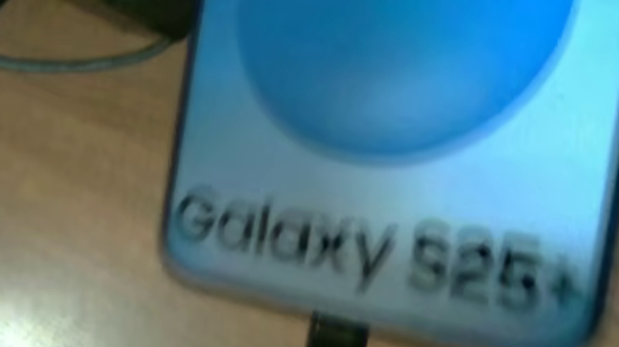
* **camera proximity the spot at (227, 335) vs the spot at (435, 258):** spot at (435, 258)
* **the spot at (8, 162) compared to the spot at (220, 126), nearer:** spot at (220, 126)
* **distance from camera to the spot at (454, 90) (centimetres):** 8
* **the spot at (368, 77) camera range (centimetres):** 9
